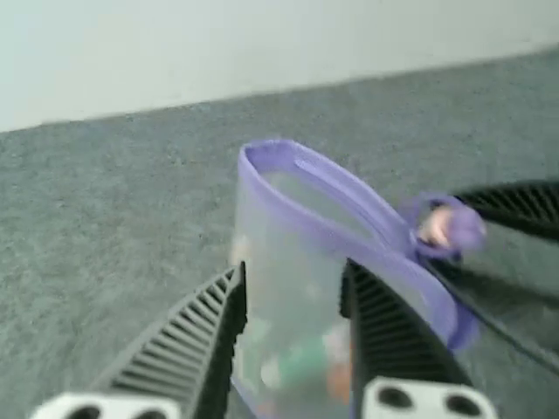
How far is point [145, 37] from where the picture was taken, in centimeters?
44.1 centimeters
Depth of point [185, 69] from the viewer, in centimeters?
48.6 centimeters
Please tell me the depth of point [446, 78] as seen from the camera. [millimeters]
597 millimeters
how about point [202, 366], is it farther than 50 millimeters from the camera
yep
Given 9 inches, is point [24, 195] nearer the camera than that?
nope
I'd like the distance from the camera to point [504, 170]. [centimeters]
48.3 centimeters
